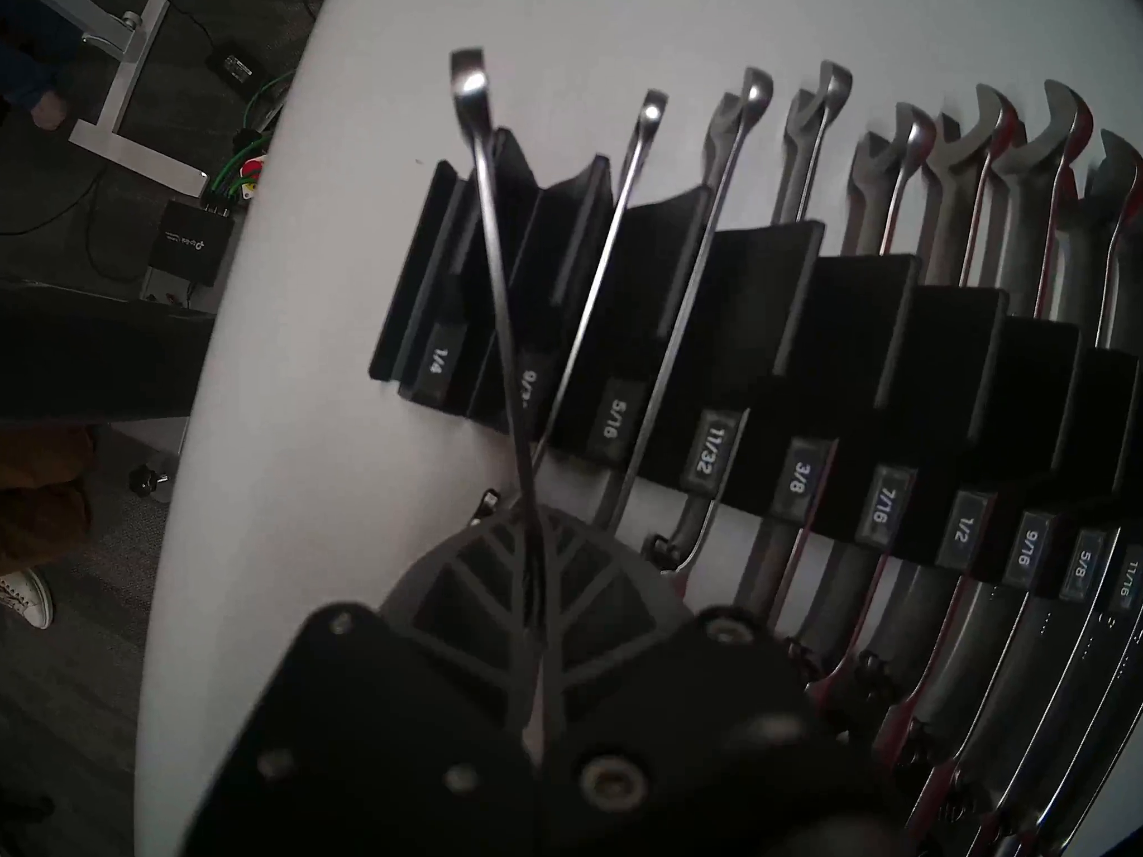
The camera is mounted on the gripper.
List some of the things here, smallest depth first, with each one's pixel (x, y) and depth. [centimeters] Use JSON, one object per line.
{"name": "black plastic wrench holder", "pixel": [1018, 410], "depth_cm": 9.4}
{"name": "black plastic wrench holder", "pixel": [937, 403], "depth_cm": 9.6}
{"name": "black plastic wrench holder", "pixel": [851, 328], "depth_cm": 10.0}
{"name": "black plastic wrench holder", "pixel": [741, 334], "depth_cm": 10.4}
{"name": "black plastic wrench holder", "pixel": [942, 630], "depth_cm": 10.7}
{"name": "black plastic wrench holder", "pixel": [655, 248], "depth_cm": 11.1}
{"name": "black plastic wrench holder", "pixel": [558, 254], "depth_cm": 11.3}
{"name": "black plastic wrench holder", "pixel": [436, 335], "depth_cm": 11.6}
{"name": "black power adapter", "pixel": [190, 244], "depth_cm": 71.0}
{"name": "black power adapter", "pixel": [243, 73], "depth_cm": 107.8}

